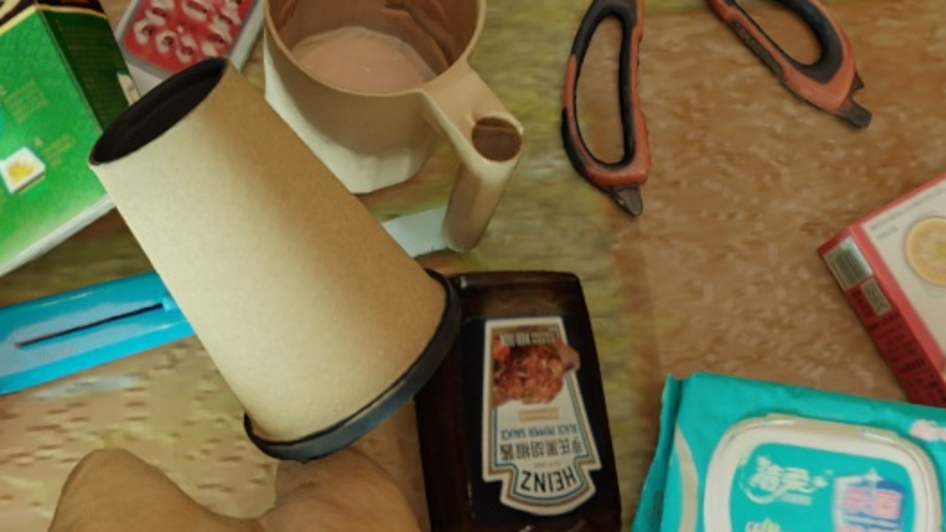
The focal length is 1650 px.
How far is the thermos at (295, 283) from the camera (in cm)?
59.0
